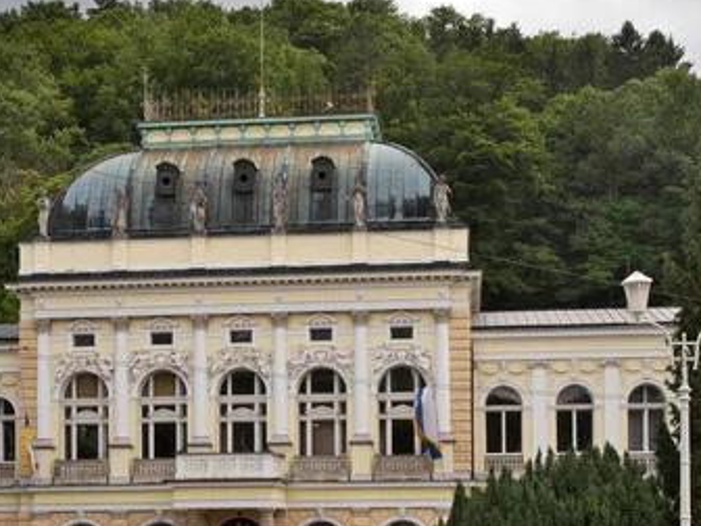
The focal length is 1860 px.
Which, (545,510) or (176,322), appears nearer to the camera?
(545,510)

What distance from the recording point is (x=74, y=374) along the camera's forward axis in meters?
64.3

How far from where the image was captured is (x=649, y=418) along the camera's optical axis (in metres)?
64.5

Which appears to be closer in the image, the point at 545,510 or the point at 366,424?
the point at 545,510

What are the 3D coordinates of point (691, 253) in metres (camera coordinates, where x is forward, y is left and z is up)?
(48.72, -8.85, 0.24)

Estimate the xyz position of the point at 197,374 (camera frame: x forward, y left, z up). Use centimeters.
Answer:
(6341, 524, -381)

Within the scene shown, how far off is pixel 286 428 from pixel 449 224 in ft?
29.1

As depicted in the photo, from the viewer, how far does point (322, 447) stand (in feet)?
209

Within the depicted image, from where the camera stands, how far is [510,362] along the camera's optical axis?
6474 centimetres

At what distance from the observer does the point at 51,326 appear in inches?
2539

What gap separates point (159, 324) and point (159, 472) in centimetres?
515

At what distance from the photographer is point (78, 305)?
211ft

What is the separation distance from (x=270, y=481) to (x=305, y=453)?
9.93 feet

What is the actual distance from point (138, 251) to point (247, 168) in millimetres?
4943

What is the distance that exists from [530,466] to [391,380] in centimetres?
1645

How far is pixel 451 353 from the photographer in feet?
207

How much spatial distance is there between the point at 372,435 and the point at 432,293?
17.1 ft

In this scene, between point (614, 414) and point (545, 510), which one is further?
point (614, 414)

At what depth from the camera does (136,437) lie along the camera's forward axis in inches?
2512

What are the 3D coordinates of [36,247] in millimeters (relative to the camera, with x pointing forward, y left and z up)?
(64742, 10973, 553)

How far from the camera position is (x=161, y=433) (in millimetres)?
64329
